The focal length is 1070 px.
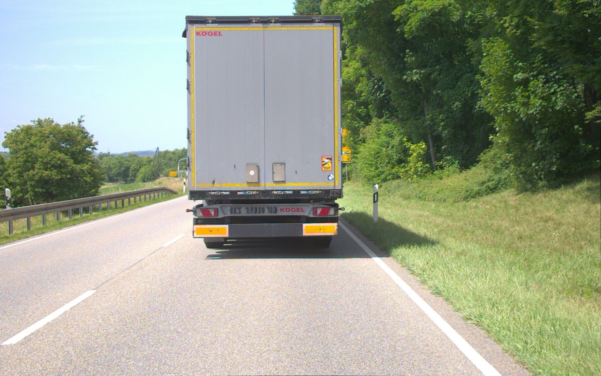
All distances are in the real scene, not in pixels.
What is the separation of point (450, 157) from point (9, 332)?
148 feet

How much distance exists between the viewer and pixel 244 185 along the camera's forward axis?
16925mm

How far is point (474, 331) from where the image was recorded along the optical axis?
33.0ft

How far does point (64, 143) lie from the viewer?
148ft

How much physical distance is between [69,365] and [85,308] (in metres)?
3.57

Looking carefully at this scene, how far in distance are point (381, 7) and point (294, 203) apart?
33.8 m

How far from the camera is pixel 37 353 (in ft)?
29.1

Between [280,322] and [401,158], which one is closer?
[280,322]

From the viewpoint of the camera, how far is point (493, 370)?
815cm

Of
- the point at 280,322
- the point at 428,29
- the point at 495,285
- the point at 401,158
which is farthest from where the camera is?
the point at 401,158

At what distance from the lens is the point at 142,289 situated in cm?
1346

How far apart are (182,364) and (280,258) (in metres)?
9.53

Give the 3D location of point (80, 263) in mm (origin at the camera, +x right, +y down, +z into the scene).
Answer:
(-3639, 1313, 17878)

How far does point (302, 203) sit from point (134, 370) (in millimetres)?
12576

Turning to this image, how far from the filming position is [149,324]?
10523mm

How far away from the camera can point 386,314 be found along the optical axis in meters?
11.2

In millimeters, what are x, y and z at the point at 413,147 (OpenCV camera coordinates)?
(6342, -1994, 58841)

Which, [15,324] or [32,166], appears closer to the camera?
[15,324]

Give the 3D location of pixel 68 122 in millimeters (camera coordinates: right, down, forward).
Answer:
(-9677, -2600, 45120)

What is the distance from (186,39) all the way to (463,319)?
25.9 ft

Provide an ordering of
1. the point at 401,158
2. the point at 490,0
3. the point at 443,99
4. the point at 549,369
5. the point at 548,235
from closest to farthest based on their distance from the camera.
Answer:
the point at 549,369
the point at 548,235
the point at 490,0
the point at 443,99
the point at 401,158

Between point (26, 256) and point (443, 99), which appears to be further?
point (443, 99)

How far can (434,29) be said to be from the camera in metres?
48.5
